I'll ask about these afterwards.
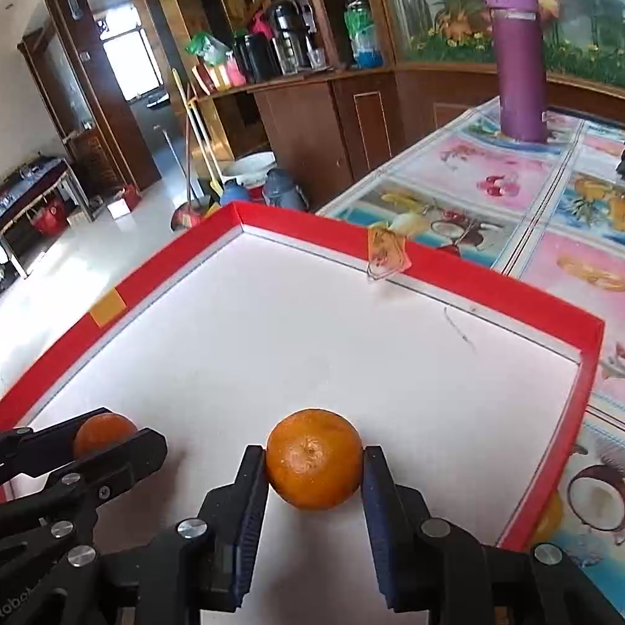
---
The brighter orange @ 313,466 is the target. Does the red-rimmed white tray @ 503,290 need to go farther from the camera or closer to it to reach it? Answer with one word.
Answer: Closer
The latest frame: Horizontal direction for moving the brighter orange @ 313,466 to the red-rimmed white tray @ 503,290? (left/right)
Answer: Right
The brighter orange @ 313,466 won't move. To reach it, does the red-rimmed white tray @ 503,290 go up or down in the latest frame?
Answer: Down
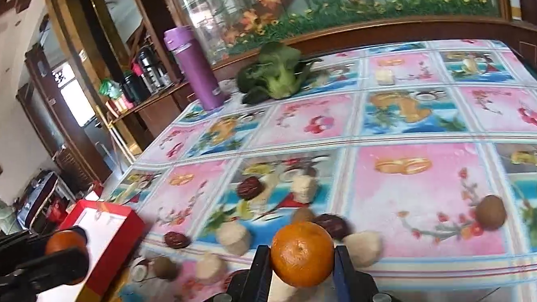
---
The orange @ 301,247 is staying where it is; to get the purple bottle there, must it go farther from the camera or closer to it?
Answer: Closer
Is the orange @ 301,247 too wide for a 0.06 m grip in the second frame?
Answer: No
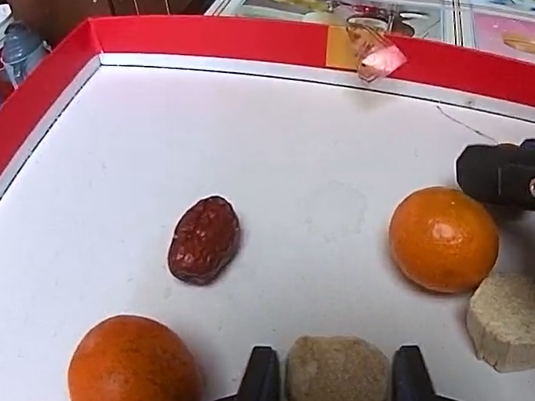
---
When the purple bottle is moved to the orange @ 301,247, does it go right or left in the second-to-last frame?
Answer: Right
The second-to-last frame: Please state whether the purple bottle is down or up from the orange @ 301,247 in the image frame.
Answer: Up
